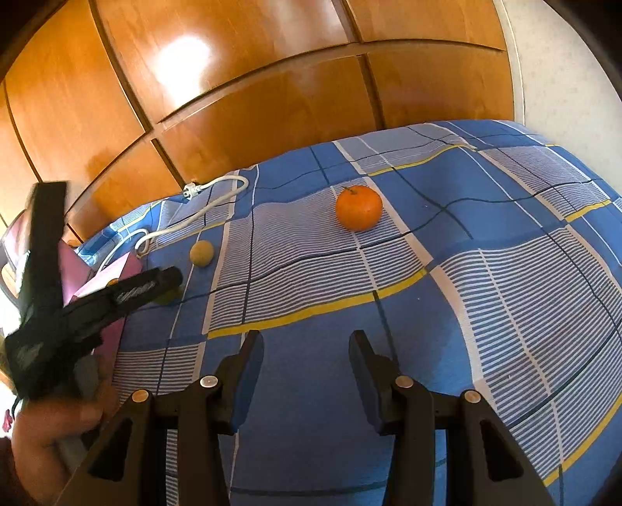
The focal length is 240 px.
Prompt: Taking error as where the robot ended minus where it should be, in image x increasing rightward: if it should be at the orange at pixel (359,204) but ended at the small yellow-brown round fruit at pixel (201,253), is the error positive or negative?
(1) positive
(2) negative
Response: 2

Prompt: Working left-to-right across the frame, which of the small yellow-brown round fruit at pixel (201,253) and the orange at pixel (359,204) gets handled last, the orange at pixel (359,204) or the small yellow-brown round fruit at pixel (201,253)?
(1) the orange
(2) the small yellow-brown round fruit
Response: 1

